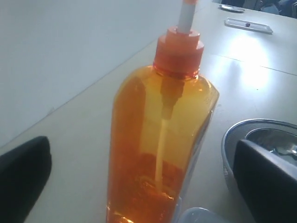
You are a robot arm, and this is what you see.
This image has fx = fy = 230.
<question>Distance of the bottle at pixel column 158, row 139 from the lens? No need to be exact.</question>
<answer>~18 centimetres</answer>
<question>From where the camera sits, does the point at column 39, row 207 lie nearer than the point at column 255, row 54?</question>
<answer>Yes</answer>
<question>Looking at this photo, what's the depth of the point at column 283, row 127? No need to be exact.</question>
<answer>~38 centimetres</answer>
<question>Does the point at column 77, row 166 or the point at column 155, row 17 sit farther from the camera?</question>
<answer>The point at column 155, row 17</answer>
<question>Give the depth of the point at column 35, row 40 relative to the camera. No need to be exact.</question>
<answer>~36 centimetres</answer>
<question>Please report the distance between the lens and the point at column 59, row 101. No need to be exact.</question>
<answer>~46 centimetres</answer>
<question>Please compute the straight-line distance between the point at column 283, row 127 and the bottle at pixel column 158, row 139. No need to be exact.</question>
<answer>~30 centimetres</answer>
